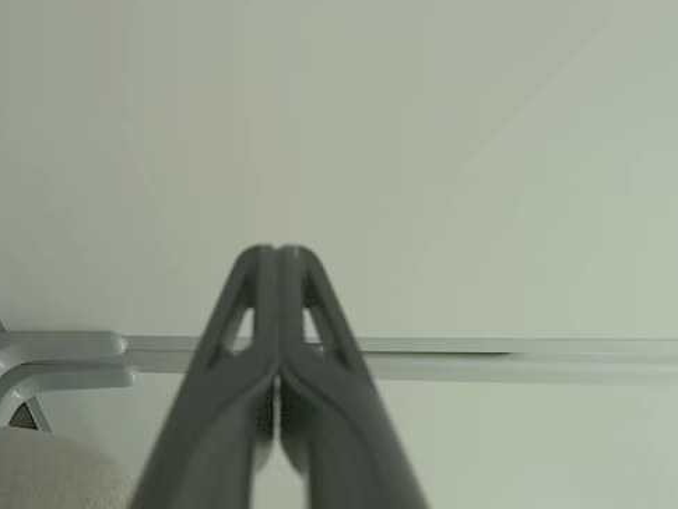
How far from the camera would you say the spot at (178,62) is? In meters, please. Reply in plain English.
From the viewpoint of this photo, the spot at (178,62) is 0.647 m away.
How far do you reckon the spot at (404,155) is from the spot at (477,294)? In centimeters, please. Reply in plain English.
The segment joining the spot at (404,155) and the spot at (477,294) has a length of 20.9 cm.
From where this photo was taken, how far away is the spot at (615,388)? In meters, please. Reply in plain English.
The spot at (615,388) has a depth from the camera of 0.918 m.
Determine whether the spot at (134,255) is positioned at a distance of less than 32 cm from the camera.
no
